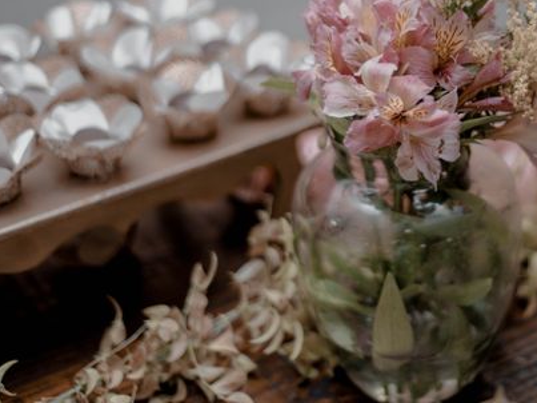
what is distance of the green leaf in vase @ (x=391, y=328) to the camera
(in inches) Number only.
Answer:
28.1
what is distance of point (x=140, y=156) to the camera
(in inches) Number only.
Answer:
32.3
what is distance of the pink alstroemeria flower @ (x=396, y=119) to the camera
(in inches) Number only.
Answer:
26.4
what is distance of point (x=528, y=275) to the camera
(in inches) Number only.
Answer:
33.2
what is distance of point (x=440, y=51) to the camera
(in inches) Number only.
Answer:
27.1
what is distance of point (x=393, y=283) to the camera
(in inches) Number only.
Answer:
27.8
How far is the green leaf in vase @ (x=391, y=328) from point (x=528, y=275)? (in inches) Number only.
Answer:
5.8
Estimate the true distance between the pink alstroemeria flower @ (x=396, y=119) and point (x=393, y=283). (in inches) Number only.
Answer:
3.2
